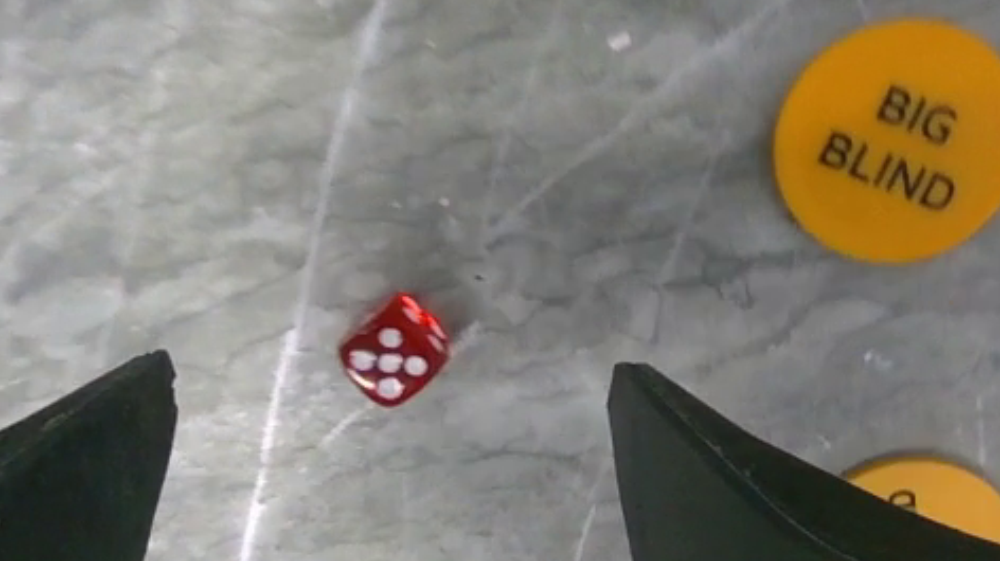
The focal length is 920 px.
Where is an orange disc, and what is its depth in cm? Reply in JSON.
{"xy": [899, 142], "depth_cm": 18.3}
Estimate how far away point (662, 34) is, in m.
0.18
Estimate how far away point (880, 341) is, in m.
0.20
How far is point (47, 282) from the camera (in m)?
0.21
